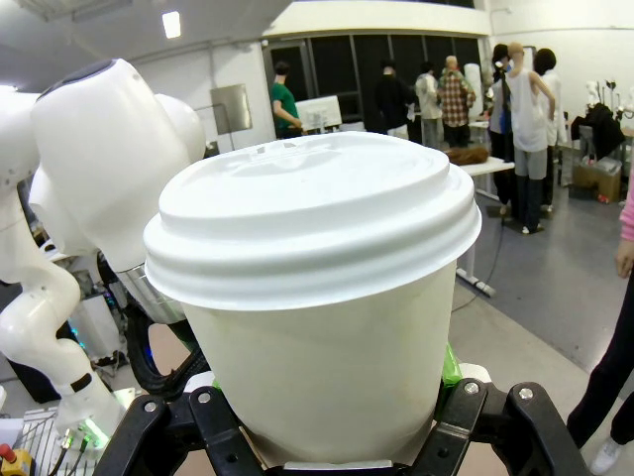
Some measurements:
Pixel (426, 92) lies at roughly 490 cm from the camera.
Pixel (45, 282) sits 59 cm from the camera.
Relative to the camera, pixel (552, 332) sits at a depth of 174 cm.
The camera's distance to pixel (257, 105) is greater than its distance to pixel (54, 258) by 412 cm.
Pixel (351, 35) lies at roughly 578 cm from the camera.
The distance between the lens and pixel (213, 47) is 534 cm.
